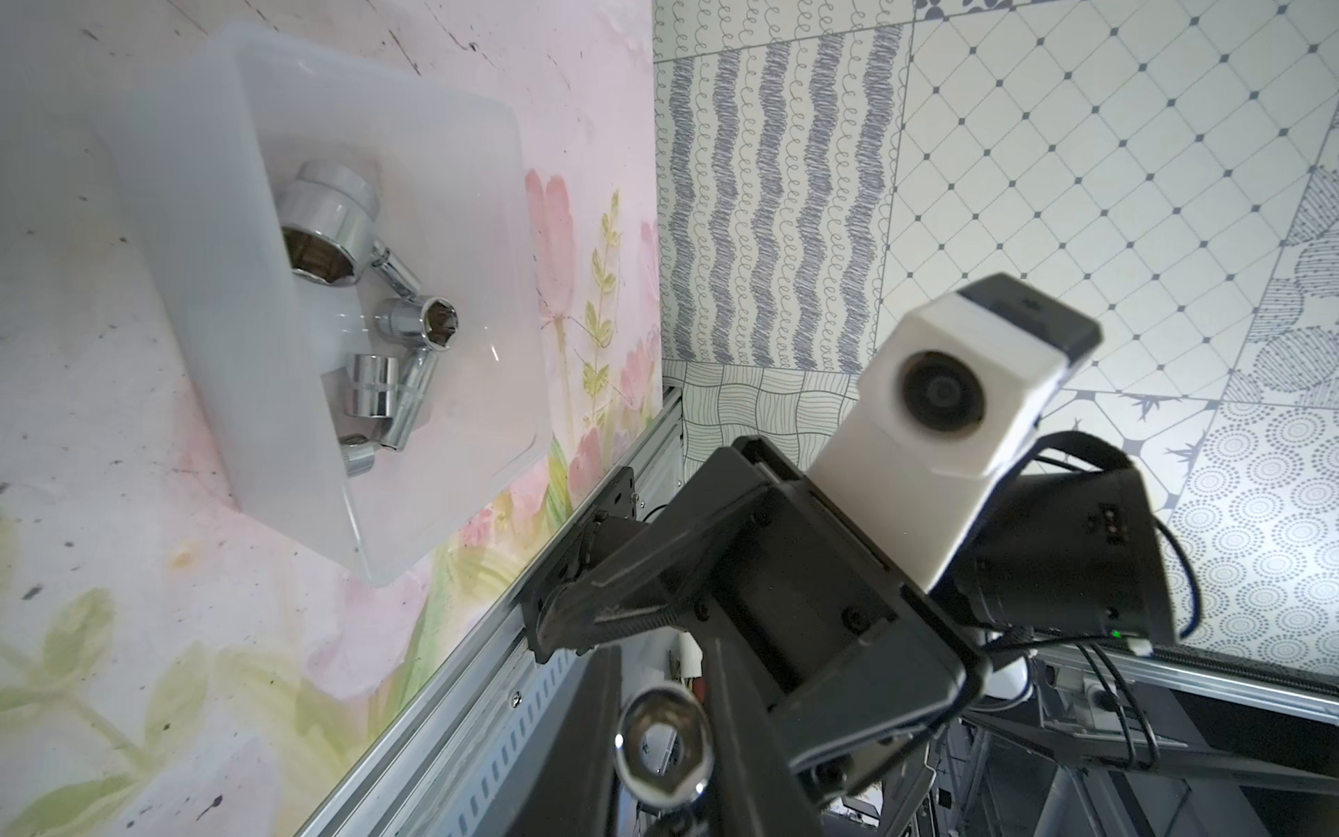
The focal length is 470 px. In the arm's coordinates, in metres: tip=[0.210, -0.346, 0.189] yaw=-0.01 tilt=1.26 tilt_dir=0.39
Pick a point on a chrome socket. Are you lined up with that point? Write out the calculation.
Chrome socket: pixel (664, 747)
Where the gripper would land, going straight down: (152, 557)
Gap right in the image ≈ -0.025 m (measured parallel to the ground, though from here the point appears right of the landing spot)
Gap up in the image ≈ 0.008 m (measured parallel to the ground, though from here the point appears below the landing spot)
Image right, in the arm's axes = (cos(yaw), sin(yaw)) = (cos(-0.01), sin(-0.01)) = (1.000, -0.010)
Image up, in the arm's axes = (-sin(yaw), cos(yaw)) = (0.010, 1.000)
Move = gap right · image right + gap up · image up = -0.025 · (1.000, -0.010) + 0.008 · (0.010, 1.000) = (-0.025, 0.008) m
Goal = tip + move = (0.210, -0.346) + (-0.025, 0.008) = (0.185, -0.338) m
Length of the move = √((-0.025)² + 0.008²) = 0.026 m
Lined up (within 0.02 m)? 0.026 ≥ 0.02, so no
